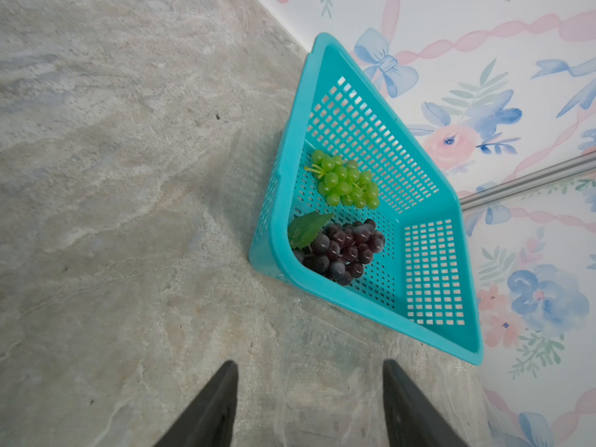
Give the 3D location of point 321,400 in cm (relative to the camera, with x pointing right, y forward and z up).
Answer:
(2.5, 26.2, -17.7)

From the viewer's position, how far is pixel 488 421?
545mm

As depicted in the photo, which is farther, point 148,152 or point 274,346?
point 274,346

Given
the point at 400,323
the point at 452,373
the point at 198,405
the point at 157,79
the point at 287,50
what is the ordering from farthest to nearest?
the point at 452,373, the point at 287,50, the point at 157,79, the point at 400,323, the point at 198,405

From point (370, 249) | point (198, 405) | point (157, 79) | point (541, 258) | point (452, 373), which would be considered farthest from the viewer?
point (541, 258)

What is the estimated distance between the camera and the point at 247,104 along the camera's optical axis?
1.016 feet

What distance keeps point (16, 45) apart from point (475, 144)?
2.423 feet

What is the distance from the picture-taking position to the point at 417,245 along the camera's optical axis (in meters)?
0.427

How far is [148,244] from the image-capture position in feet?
0.666

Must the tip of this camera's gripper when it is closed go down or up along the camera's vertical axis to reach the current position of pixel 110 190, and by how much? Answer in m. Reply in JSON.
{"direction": "up", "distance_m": 0.075}

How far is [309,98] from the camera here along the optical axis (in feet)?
0.694

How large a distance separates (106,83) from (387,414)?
0.939 ft

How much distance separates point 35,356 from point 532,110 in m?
0.778

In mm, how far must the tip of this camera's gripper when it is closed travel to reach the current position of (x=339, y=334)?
228

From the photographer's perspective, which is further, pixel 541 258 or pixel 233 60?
pixel 541 258

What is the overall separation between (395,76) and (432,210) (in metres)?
0.254

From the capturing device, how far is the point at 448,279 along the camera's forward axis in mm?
372

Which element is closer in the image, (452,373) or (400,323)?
(400,323)

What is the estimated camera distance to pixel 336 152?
36.9 centimetres

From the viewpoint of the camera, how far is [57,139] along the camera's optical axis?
0.613 feet

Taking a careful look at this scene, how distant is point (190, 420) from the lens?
0.065 meters

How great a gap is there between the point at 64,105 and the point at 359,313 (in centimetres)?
25.9

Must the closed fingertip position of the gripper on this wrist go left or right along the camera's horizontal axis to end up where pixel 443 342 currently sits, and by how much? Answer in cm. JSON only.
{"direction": "right", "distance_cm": 14.5}

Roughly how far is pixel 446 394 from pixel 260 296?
0.411 m

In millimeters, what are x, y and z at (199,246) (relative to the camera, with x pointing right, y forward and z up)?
(-87, 227, -19)

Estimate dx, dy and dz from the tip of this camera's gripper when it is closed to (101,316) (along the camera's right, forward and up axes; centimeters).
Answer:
(-13.7, 8.0, -0.7)

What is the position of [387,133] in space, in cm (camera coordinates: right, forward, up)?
(12.5, 34.3, 11.7)
